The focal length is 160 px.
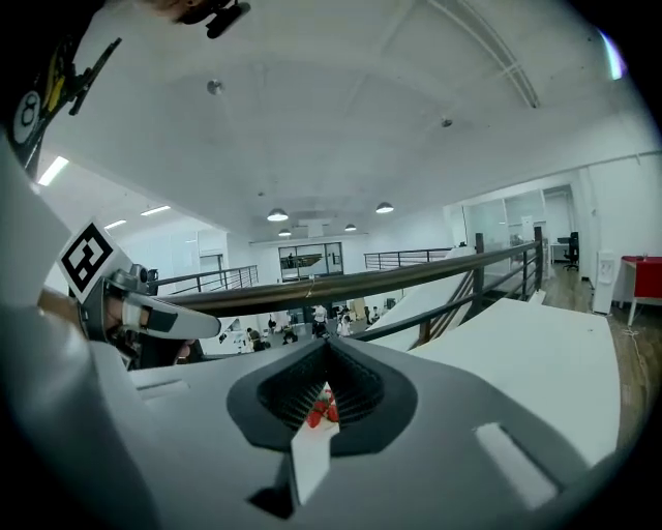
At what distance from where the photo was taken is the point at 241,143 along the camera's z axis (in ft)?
10.482

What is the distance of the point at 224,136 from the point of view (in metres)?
2.770

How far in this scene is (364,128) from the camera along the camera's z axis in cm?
356.3
